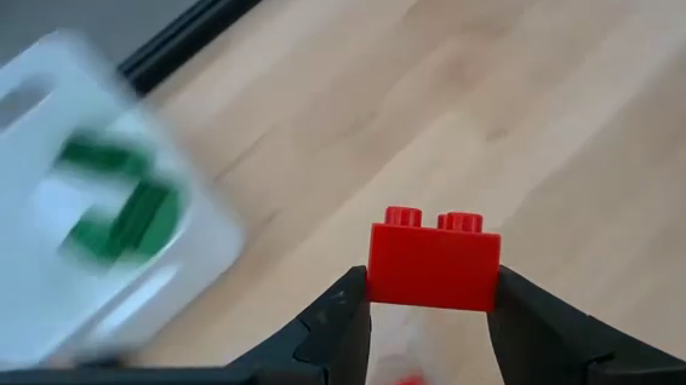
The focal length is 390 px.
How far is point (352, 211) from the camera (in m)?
0.303
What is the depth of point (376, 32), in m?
0.347
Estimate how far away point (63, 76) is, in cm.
28.5
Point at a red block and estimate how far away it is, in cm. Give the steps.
Location: (432, 269)
Edge pixels: (370, 252), (498, 264)
Size in the image = √((498 − 370)² + (264 − 252)²) = 129 px
Physical size ≈ 3.2 cm
Depth = focal length × physical size ÷ size in the image = 390 × 3.2 ÷ 129 = 9.7 cm
